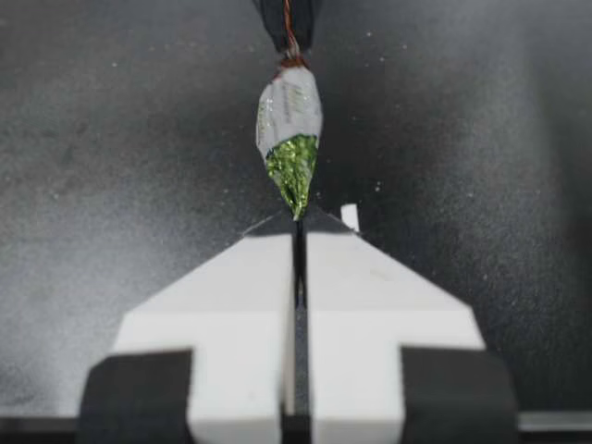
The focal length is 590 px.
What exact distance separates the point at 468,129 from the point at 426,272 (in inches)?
3.99

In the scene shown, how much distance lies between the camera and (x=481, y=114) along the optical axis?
37.8 centimetres

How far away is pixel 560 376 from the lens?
0.309m

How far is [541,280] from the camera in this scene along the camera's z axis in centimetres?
32.9

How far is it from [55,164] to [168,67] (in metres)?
0.106

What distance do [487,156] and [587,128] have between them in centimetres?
6.4

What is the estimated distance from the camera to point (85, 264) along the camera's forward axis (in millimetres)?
371

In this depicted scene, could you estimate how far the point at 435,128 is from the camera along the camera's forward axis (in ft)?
1.243

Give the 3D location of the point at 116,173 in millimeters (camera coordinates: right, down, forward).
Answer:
(-119, -39, 396)

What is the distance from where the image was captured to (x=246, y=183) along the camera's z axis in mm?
381

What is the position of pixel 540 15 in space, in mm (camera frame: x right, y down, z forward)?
(170, -149, 405)

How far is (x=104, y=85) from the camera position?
429mm

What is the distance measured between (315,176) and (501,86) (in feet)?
0.445

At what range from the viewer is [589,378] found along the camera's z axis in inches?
12.04

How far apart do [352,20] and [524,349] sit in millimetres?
257

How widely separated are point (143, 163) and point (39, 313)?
0.117 metres

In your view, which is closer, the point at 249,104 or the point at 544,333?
the point at 544,333

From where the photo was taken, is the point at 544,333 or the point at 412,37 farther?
the point at 412,37

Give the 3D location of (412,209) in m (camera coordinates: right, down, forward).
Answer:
(0.072, -0.013, 0.358)

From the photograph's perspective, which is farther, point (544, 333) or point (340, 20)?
point (340, 20)

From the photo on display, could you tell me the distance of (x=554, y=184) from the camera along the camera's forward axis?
1.151 ft
